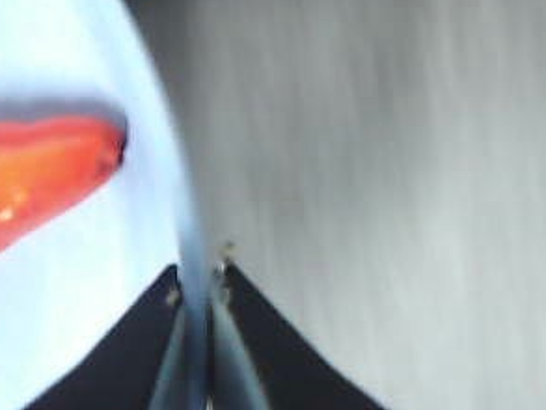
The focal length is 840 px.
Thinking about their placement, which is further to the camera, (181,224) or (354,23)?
(354,23)

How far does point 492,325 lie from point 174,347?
10.8 cm

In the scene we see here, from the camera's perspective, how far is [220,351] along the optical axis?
0.375 feet

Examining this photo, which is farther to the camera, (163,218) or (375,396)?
(375,396)

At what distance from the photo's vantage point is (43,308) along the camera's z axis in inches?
6.50

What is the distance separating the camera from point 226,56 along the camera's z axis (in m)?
0.20

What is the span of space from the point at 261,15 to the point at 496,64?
2.15 inches

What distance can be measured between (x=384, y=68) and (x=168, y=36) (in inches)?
2.15

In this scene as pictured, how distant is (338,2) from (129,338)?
0.375 ft

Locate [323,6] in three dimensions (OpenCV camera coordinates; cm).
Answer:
(1.2, -4.6, 19.4)

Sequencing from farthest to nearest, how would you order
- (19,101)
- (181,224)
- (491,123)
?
(491,123) > (19,101) > (181,224)

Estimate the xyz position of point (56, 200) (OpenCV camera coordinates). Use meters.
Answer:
(-0.040, -0.001, 0.154)

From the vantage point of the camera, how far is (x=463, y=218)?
0.19m

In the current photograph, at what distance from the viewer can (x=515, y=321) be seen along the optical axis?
0.19m

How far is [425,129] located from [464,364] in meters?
0.05

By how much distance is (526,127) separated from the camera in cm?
18.5

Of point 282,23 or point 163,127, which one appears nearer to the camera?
point 163,127

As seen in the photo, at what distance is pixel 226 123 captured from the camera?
8.09 inches

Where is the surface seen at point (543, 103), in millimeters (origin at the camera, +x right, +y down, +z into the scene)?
(57, -22, 184)

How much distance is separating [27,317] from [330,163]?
0.08 m

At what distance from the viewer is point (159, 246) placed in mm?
155

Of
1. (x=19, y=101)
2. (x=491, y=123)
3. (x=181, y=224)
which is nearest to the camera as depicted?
(x=181, y=224)

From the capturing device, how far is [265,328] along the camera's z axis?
0.11m
